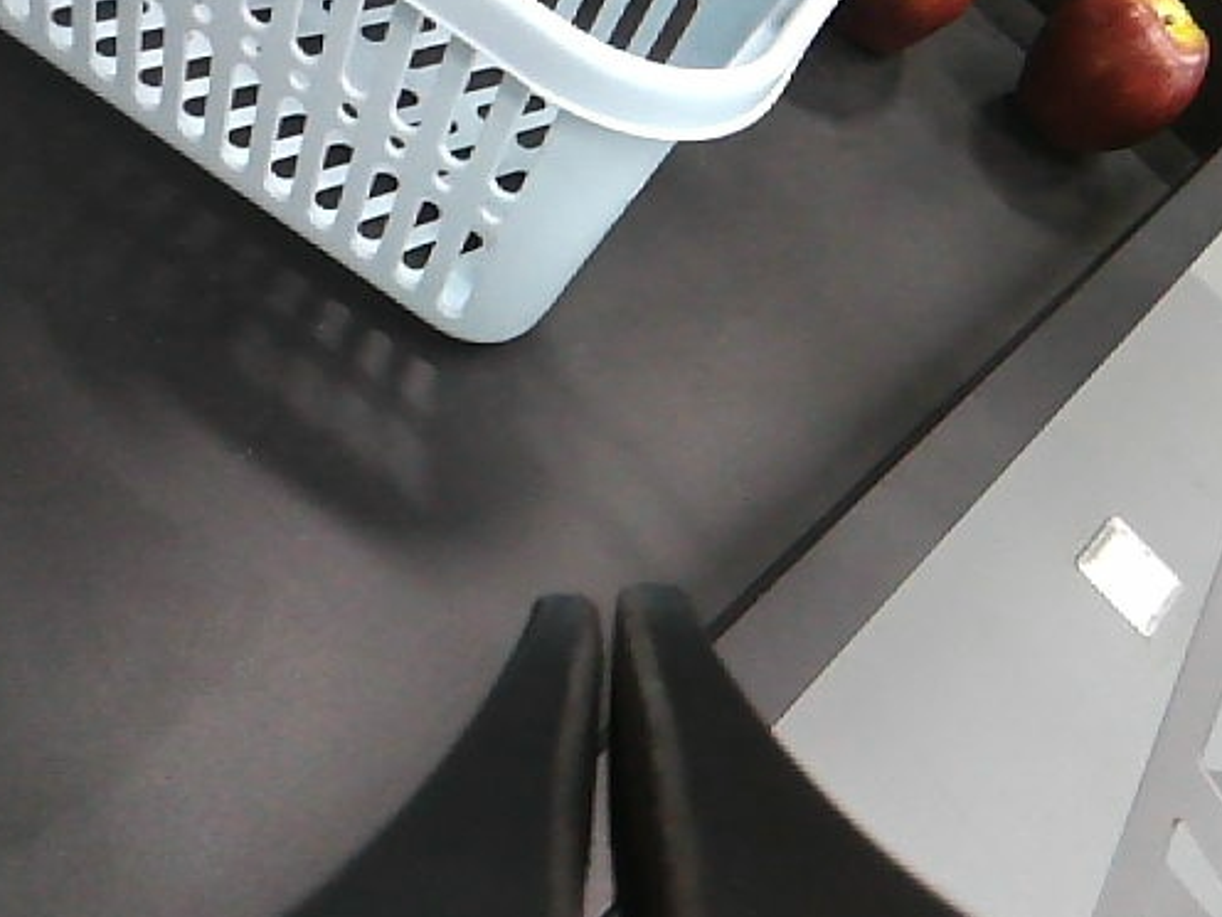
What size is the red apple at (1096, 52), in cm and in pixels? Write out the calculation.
Real size: about 7.5 cm
Edge pixels: (1055, 11), (1168, 124)
Apparent size = sqrt((1168 - 1055)^2 + (124 - 11)^2) = 160 px
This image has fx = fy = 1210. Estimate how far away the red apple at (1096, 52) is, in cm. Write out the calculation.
Distance from the camera = focal length * real size / apparent size = 1210 * 7.5 / 160 = 56.7 cm
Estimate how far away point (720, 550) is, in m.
0.403
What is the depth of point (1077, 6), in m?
0.576
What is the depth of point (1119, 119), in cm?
57.2
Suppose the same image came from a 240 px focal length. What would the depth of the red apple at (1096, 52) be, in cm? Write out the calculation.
Distance from the camera = focal length * real size / apparent size = 240 * 7.5 / 160 = 11.2 cm
